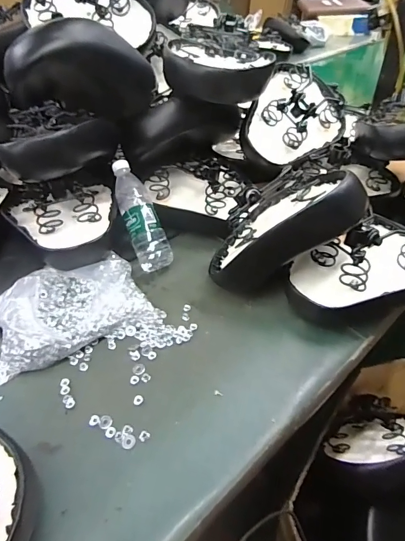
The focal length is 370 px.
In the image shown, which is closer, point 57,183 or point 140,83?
point 57,183

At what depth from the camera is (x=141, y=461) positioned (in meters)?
0.488

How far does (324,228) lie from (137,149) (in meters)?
0.410

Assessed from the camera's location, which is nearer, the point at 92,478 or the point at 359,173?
the point at 92,478

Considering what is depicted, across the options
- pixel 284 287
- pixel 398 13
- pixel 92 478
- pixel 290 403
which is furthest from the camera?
pixel 398 13

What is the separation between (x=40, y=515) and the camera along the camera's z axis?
0.436m

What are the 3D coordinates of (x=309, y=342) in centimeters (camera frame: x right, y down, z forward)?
(17.2, 11.3, 59.3)

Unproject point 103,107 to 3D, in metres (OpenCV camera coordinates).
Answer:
(-0.209, -0.347, 0.769)

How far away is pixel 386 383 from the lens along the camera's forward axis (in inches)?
33.53

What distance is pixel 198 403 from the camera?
531 mm

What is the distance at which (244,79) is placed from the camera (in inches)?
26.00

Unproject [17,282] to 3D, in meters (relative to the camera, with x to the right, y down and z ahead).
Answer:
(-0.315, 0.018, 0.646)

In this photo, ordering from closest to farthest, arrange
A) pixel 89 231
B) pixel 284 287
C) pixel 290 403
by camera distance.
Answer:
pixel 290 403 → pixel 284 287 → pixel 89 231

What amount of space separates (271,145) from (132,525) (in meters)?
0.675

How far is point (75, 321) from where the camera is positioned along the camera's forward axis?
0.610 meters

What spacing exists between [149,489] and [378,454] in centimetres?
50.4

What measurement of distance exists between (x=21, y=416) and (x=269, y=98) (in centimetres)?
74.7

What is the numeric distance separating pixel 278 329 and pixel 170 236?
13.33 inches

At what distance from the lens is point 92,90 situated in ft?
2.377

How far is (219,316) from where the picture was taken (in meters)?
0.633

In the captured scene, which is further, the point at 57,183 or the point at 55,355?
the point at 57,183

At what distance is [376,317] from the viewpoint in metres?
0.608

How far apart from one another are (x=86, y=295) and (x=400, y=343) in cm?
150.5
